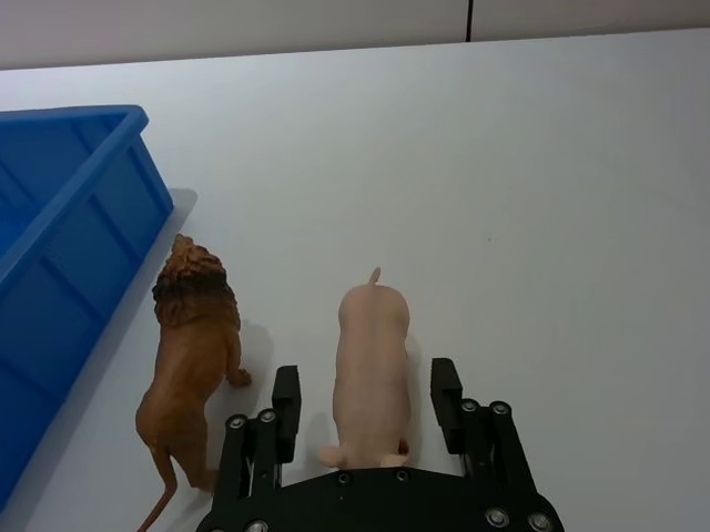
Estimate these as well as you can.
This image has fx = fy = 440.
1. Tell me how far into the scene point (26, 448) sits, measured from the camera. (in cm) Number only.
19.5
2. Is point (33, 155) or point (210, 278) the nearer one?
point (210, 278)
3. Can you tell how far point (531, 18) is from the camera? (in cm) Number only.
43.1
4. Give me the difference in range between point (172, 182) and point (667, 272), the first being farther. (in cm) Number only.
10.6
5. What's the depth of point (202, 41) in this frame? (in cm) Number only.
49.3
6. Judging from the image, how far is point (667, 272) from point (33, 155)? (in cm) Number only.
40.2
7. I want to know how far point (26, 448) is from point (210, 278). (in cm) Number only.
11.9
